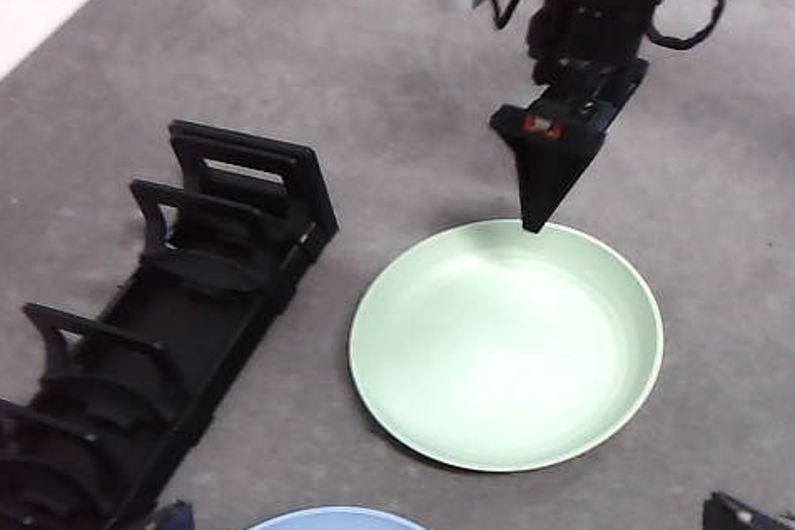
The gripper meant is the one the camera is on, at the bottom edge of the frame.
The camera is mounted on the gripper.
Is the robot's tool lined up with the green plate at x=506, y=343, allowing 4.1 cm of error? nope
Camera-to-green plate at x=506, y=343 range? ~51.2 cm
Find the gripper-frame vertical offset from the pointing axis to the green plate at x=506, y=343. down by 9.1 cm
